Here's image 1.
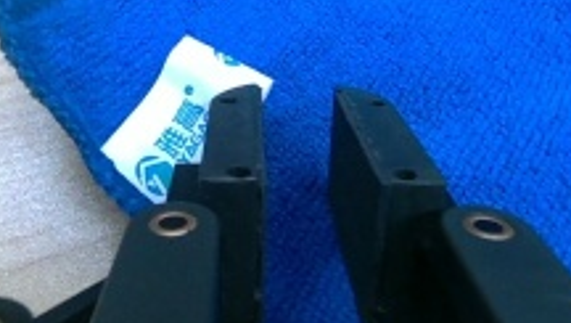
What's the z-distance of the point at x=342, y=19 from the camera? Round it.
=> 12cm from the camera.
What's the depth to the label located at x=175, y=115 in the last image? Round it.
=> The label located at x=175, y=115 in the last image sits about 10cm away.
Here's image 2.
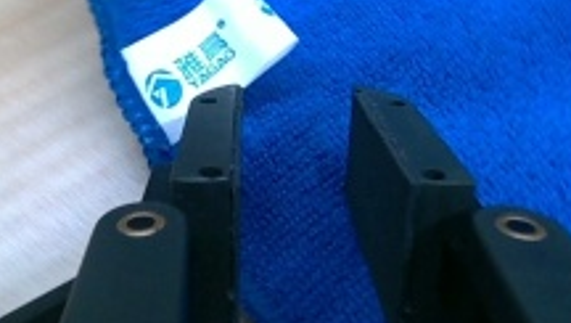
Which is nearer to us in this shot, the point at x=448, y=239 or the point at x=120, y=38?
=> The point at x=448, y=239 is closer.
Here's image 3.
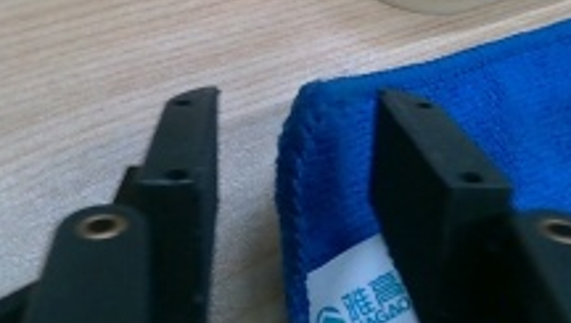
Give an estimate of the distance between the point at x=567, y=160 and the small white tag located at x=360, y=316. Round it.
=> roughly 8cm
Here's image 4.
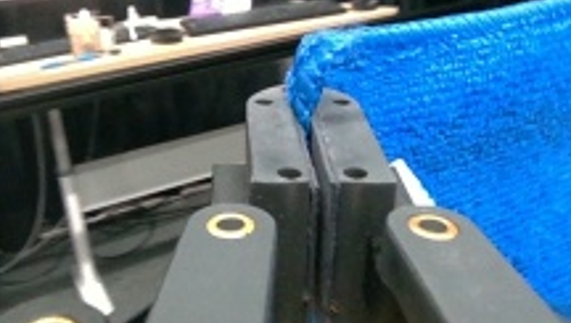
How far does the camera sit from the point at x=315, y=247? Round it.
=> 9cm from the camera.
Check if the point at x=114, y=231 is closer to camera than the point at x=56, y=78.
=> nope
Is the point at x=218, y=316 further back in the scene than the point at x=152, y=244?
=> nope
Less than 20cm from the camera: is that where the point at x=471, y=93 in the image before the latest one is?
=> yep
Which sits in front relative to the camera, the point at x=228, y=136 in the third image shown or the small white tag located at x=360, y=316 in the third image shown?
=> The closer one is the small white tag located at x=360, y=316 in the third image shown.
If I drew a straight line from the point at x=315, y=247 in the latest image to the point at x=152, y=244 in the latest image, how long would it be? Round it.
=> It's about 194cm.
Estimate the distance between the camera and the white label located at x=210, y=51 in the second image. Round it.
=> 10cm.
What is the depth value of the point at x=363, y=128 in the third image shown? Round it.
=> That's 12cm.
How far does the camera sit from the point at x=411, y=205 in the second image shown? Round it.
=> Close to 8cm.
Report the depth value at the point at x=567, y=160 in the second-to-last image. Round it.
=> That's 14cm.
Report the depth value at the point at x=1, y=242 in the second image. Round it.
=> That's 11cm.
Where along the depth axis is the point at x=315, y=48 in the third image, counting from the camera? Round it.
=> I'd say 15cm.
